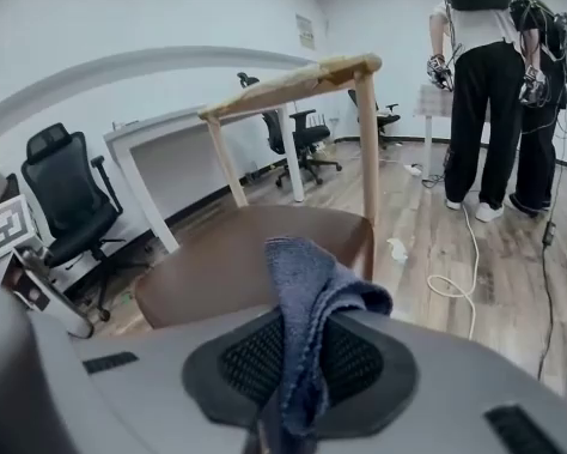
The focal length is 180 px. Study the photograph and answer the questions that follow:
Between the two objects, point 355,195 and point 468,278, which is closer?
point 468,278

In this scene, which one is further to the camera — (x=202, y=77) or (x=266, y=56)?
(x=266, y=56)

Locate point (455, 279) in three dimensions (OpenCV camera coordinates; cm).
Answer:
(65.6, 21.7, 50.7)

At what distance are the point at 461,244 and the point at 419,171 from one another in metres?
0.991

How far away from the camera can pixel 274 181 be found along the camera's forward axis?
1.927m

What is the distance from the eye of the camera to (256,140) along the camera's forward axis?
204.3cm

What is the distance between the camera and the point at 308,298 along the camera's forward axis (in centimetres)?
8.2

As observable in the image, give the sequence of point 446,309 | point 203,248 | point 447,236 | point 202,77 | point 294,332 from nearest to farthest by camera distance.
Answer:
1. point 294,332
2. point 203,248
3. point 446,309
4. point 447,236
5. point 202,77

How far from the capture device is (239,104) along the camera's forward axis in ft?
1.124

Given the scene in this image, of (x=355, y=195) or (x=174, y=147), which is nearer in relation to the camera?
(x=355, y=195)

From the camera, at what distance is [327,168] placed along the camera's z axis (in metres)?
1.925

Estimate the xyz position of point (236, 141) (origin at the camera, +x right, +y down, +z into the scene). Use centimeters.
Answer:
(-53.3, -91.9, 185.5)

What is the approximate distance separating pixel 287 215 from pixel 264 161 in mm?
2004

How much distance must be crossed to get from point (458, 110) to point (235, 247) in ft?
3.883

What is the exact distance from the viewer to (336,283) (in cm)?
8.2

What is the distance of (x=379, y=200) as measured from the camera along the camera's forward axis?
1.113 metres

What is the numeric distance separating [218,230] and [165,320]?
223 millimetres

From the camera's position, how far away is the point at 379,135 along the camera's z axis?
2.401 metres

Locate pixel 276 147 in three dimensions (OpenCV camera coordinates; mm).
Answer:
(-74, -744, 1625)

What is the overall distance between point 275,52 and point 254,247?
2.588 m

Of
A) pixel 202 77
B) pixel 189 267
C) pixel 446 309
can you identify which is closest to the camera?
pixel 189 267

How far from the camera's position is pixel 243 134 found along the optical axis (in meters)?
1.894

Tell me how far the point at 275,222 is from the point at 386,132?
3.257 meters
